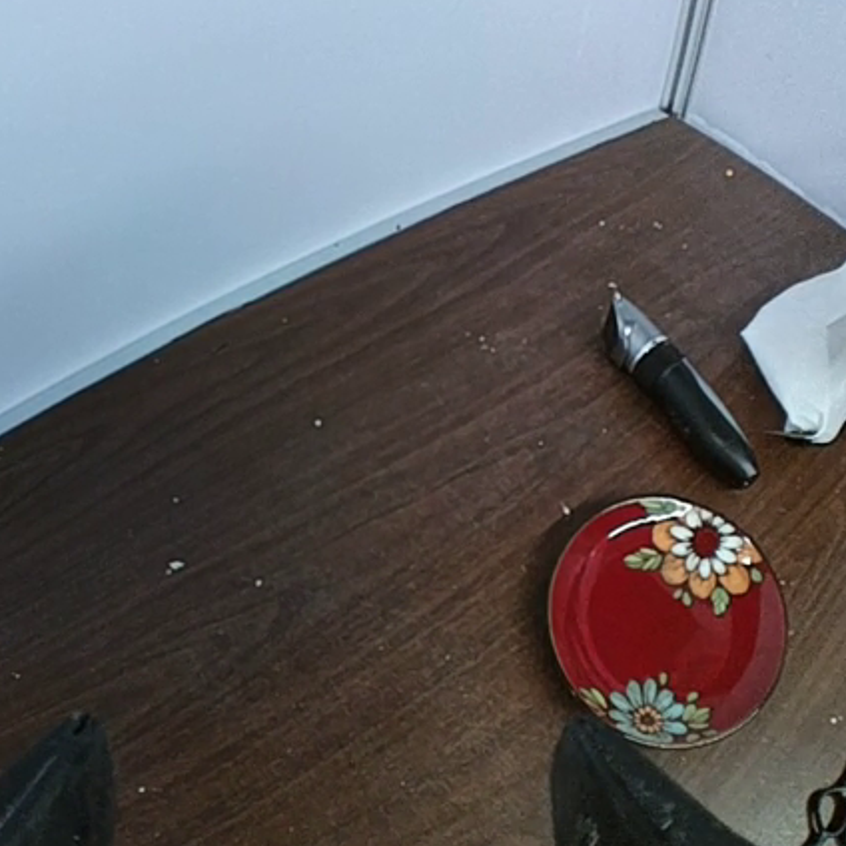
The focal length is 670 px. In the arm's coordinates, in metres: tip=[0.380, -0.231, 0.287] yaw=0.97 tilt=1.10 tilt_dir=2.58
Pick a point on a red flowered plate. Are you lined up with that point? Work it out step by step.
Red flowered plate: at (665, 603)
Going straight down, the gripper lands at: (373, 834)
Error right in the image ≈ 0.180 m
Error up in the image ≈ 0.118 m
Image right, in the arm's axes = (cos(yaw), sin(yaw)) = (cos(0.97), sin(0.97)) = (0.565, 0.825)
Image up, in the arm's axes = (-sin(yaw), cos(yaw)) = (-0.825, 0.565)
Move = error right · image right + error up · image up = 0.180 · (0.565, 0.825) + 0.118 · (-0.825, 0.565) = (0.004, 0.215) m
Goal = tip + move = (0.380, -0.231) + (0.004, 0.215) = (0.384, -0.016) m
Length of the move = √(0.004² + 0.215²) = 0.215 m
Lined up (within 0.02 m)? 0.215 ≥ 0.02, so no
